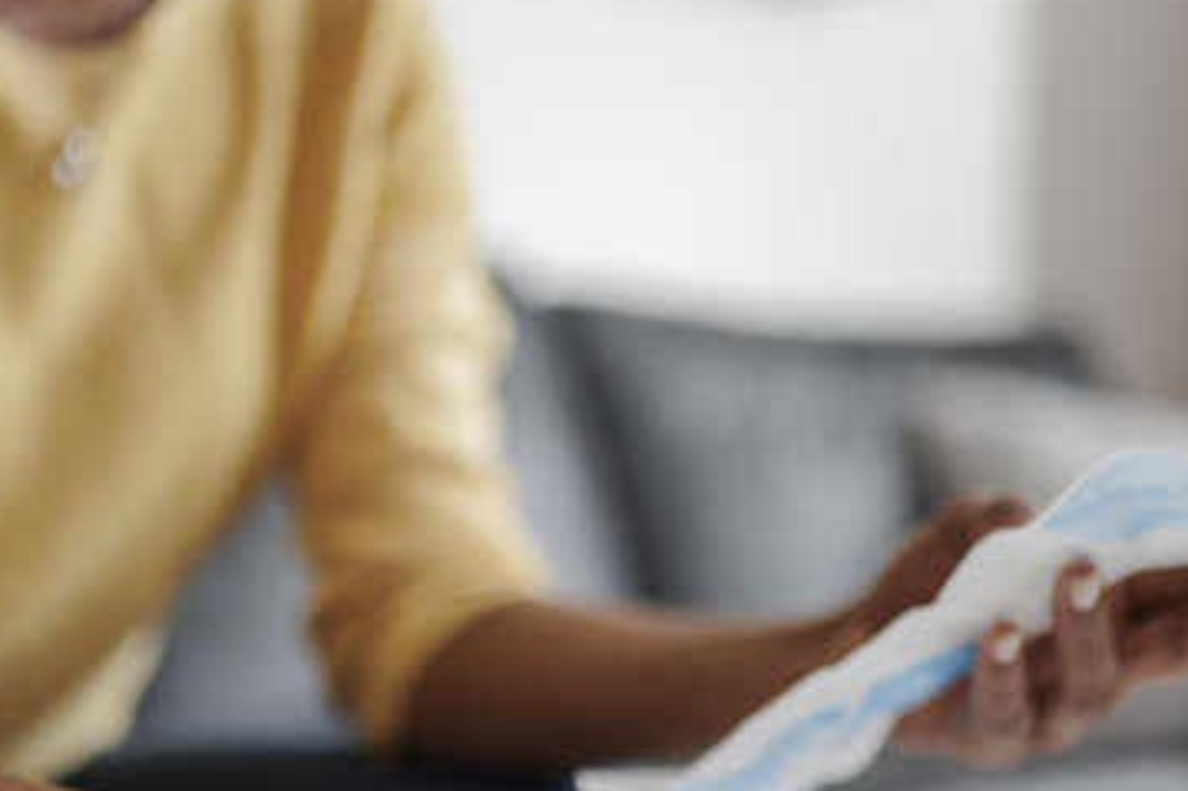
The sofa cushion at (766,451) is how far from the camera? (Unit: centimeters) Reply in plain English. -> The sofa cushion at (766,451) sits 167.7 cm from the camera.
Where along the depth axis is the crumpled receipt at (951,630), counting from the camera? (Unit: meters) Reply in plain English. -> The crumpled receipt at (951,630) is at a depth of 0.708 m.
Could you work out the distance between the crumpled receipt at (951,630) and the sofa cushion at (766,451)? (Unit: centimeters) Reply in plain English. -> Measured point to point, the crumpled receipt at (951,630) and the sofa cushion at (766,451) are 97.8 cm apart.
